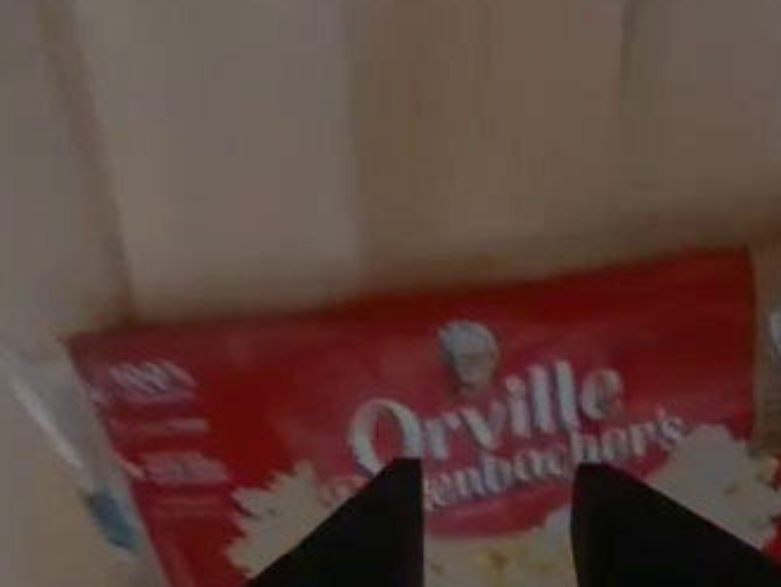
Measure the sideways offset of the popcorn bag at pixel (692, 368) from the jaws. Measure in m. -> 0.038 meters right or so.
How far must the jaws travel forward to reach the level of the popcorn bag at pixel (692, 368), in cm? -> Close to 3.8 centimeters.
